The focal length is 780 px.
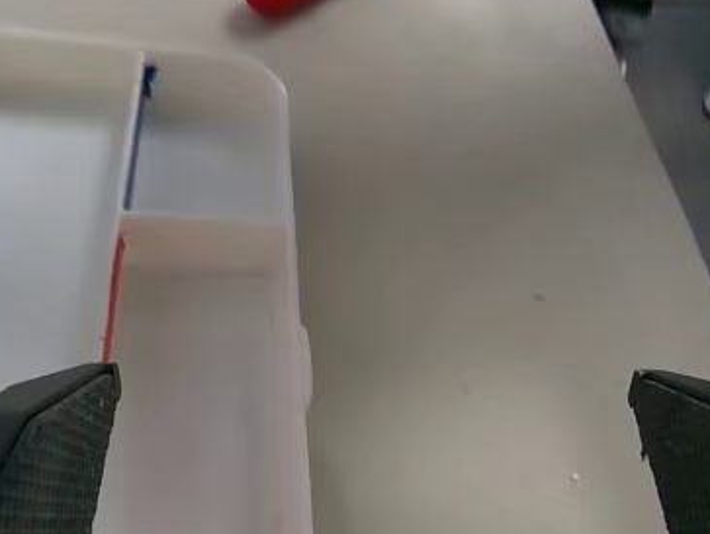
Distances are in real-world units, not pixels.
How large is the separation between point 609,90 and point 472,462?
146mm

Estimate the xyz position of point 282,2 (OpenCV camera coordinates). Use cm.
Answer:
(-2.2, -8.0, 23.8)

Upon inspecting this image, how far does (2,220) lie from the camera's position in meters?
0.164

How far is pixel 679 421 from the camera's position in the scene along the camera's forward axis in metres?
0.091

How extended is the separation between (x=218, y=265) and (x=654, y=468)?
0.101m

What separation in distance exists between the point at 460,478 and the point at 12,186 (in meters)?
0.117

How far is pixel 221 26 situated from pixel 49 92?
0.061 metres

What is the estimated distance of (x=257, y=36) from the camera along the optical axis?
23.1 centimetres

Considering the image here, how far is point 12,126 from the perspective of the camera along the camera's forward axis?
0.181 meters

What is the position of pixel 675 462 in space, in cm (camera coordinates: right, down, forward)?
(3.9, 2.4, 9.1)

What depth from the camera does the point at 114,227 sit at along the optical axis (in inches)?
6.37

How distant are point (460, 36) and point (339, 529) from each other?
17.0cm

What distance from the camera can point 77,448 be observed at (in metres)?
0.085

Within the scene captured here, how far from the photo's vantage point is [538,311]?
0.183m

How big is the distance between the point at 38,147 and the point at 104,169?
0.017 meters

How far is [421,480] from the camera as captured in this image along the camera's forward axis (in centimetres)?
14.7

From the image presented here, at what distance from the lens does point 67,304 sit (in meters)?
0.153

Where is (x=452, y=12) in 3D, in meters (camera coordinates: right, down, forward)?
(0.032, -0.083, 0.259)
